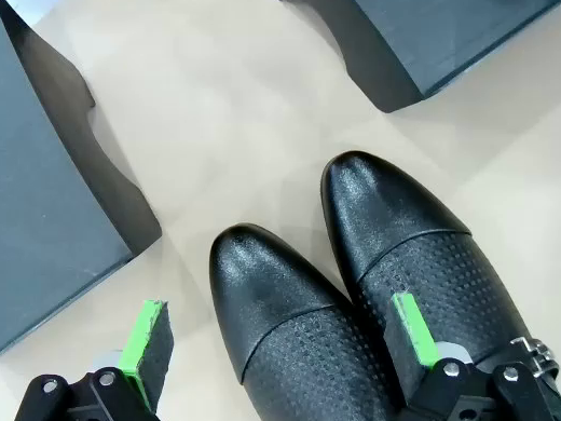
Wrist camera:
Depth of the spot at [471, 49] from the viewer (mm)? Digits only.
191
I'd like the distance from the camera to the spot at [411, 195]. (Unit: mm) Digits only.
213
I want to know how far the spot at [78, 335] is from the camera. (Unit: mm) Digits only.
262
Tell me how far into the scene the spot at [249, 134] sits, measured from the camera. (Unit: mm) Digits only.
265
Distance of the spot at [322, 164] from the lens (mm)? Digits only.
258
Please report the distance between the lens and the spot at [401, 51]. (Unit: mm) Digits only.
190
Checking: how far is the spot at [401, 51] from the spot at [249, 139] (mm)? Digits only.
119
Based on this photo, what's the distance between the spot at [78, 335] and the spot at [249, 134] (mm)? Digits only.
199
